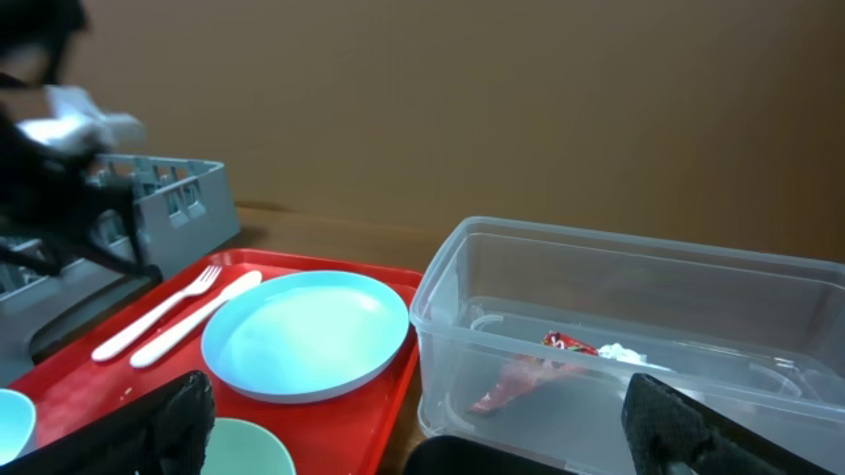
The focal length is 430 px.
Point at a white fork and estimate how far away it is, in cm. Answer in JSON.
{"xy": [122, 341], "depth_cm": 38.5}
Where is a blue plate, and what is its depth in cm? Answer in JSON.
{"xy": [304, 338], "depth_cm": 39.6}
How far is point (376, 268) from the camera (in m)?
0.494
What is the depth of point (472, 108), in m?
0.559
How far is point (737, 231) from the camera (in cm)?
53.2
